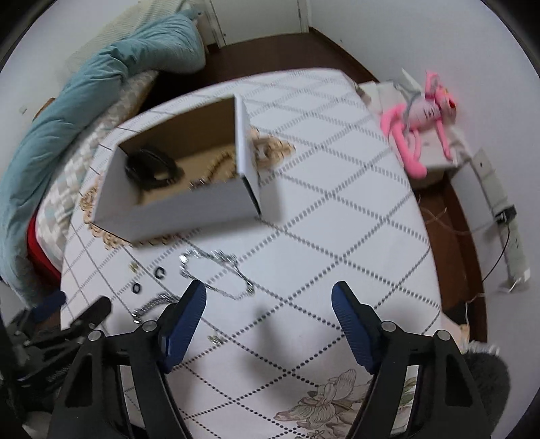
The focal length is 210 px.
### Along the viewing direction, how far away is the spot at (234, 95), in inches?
7.5in

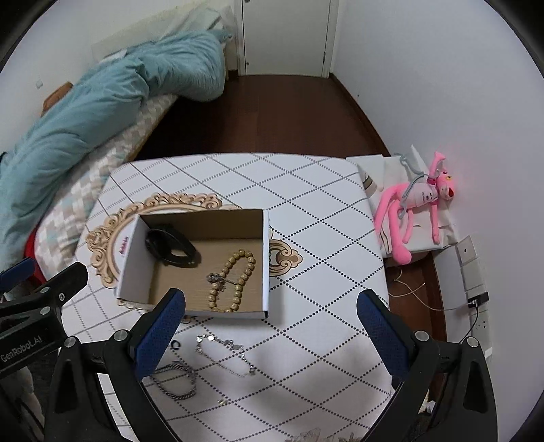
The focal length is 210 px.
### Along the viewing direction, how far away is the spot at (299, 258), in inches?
11.5in

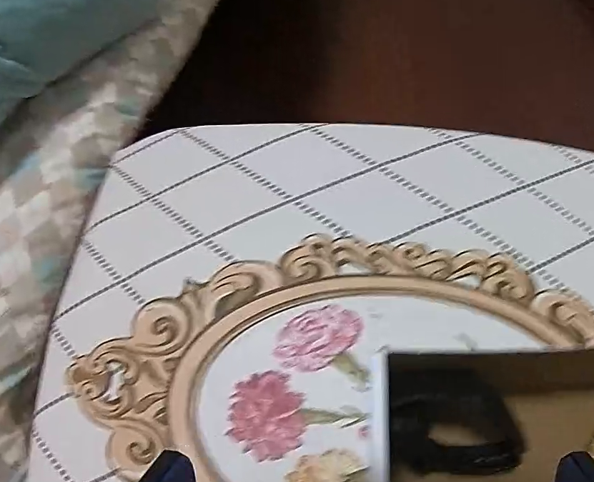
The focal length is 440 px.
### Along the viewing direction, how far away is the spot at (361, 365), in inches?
9.0in

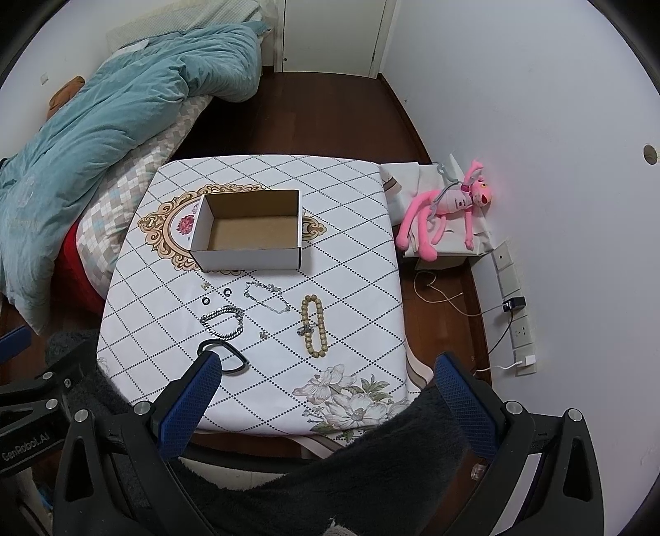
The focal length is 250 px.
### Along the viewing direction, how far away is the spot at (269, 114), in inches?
52.7in

